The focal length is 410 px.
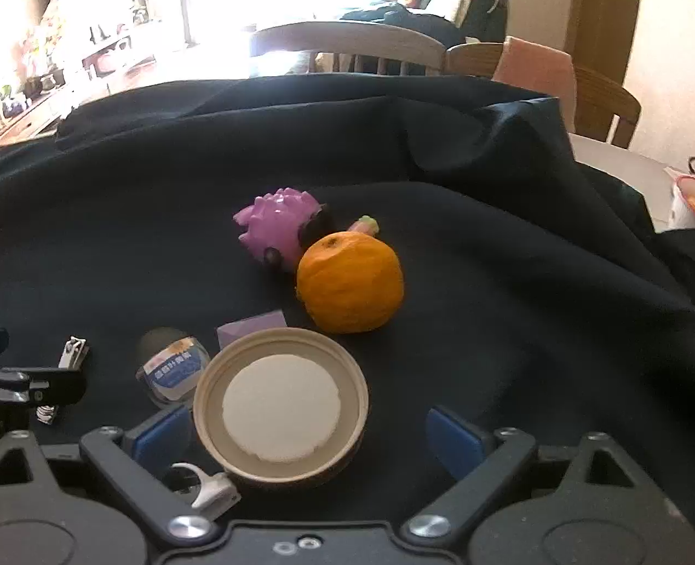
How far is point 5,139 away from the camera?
1728mm

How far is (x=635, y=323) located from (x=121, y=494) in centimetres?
22.5

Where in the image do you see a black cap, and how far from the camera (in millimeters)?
(160, 340), 202 millimeters

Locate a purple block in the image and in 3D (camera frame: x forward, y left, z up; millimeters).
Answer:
(251, 330), at (207, 50, -24)

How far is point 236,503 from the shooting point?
0.493 feet

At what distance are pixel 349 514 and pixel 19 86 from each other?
3399mm

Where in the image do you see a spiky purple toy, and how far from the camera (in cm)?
(278, 231), 22.8 cm

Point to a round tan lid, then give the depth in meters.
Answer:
[281,406], 0.171 meters

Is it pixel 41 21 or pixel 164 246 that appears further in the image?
pixel 41 21

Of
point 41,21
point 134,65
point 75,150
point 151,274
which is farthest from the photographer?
point 134,65

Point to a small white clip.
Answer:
[210, 489]

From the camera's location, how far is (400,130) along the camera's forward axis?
29.8 cm

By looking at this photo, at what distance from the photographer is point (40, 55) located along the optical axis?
6.795 ft

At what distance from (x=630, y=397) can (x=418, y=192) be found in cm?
18.6

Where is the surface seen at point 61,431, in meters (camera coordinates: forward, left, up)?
(0.169, 0.153, -0.078)

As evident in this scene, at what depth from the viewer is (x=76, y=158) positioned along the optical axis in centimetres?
28.5

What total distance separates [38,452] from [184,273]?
19.9cm

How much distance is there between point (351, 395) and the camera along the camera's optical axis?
6.76 inches

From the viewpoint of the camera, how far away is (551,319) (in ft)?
0.678

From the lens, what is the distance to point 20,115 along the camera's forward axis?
185.9 centimetres

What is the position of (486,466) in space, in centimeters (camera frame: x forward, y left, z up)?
(7.4, -2.9, -3.7)

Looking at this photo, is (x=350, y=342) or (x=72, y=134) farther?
(x=72, y=134)
